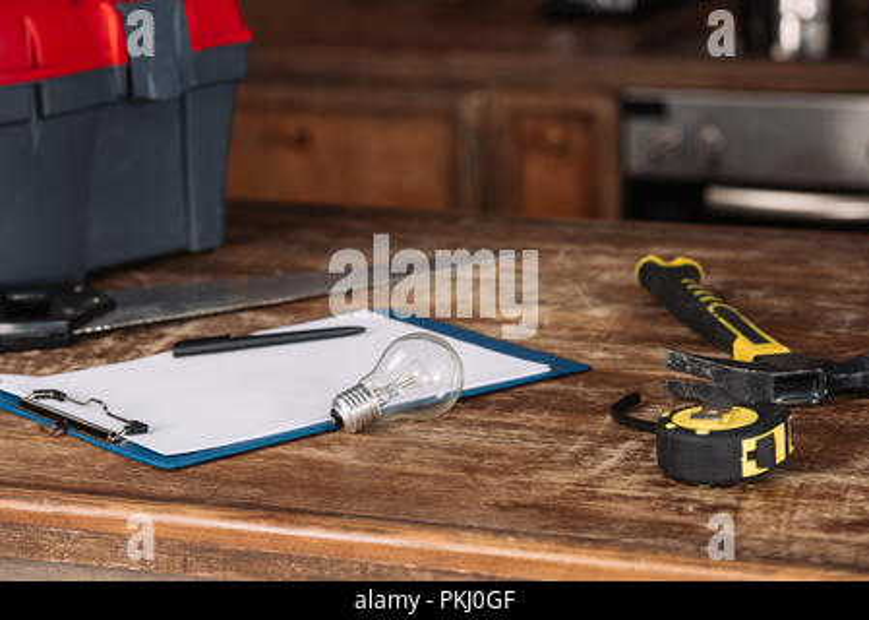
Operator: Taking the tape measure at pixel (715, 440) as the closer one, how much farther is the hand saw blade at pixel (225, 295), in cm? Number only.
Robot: 37
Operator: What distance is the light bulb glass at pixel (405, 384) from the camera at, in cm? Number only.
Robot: 134
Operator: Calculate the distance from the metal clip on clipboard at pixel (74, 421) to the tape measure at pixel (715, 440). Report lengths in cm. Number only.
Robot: 38
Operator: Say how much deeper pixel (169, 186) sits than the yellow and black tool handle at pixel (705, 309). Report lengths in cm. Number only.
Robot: 26
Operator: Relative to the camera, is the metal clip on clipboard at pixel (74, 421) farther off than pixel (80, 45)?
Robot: Nope
